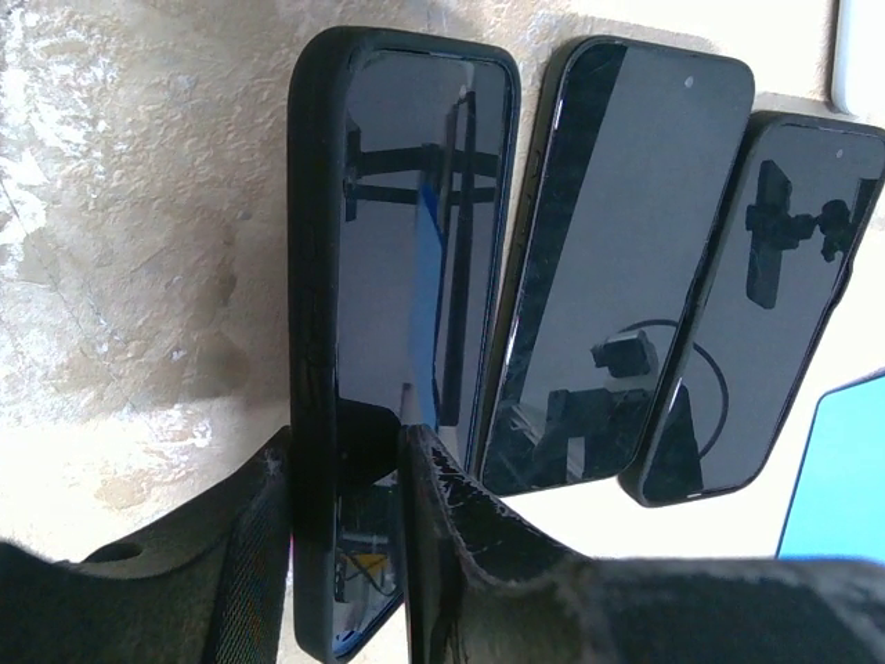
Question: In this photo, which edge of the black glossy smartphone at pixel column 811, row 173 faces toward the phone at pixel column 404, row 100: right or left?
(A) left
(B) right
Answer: (A) left

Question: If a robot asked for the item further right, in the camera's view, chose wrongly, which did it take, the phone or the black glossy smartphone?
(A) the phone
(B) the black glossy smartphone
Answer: (A) the phone

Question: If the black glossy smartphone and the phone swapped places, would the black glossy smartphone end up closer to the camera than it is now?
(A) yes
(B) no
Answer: (A) yes

